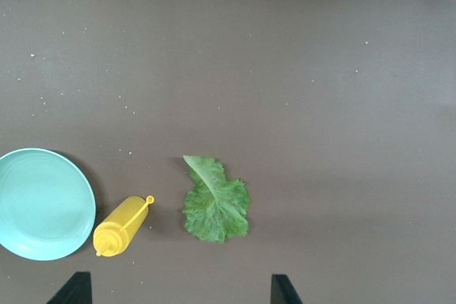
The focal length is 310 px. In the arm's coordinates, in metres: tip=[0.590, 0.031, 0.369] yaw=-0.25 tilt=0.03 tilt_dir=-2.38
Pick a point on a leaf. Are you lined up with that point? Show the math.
Leaf: at (216, 203)
Spot straight below the gripper: (199, 176)
Gap right in the image ≈ 0.028 m
Gap up in the image ≈ -0.050 m
Image right, in the arm's axes = (cos(yaw), sin(yaw)) = (cos(-0.25), sin(-0.25)) = (0.969, -0.247)
Image up, in the arm's axes = (-sin(yaw), cos(yaw)) = (0.247, 0.969)
Move = gap right × image right + gap up × image up = 0.028 × (0.969, -0.247) + (-0.050) × (0.247, 0.969) = (0.015, -0.055) m
Target = tip + move = (0.590, 0.031) + (0.015, -0.055) = (0.605, -0.024) m
Distance to move = √(0.015² + (-0.055)²) = 0.057 m
Lined up (within 0.02 m)? 0.057 ≥ 0.02, so no
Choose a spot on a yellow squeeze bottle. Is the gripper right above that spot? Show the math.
Yellow squeeze bottle: at (113, 236)
Spot straight below the gripper: (199, 176)
Gap right in the image ≈ -0.108 m
Gap up in the image ≈ -0.057 m
Image right, in the arm's axes = (cos(yaw), sin(yaw)) = (cos(-0.25), sin(-0.25)) = (0.969, -0.247)
Image up, in the arm's axes = (-sin(yaw), cos(yaw)) = (0.247, 0.969)
Move = gap right × image right + gap up × image up = -0.108 × (0.969, -0.247) + (-0.057) × (0.247, 0.969) = (-0.119, -0.029) m
Target = tip + move = (0.590, 0.031) + (-0.119, -0.029) = (0.471, 0.002) m
Distance to move = √((-0.119)² + (-0.029)²) = 0.122 m
Lined up (within 0.02 m)? 0.122 ≥ 0.02, so no
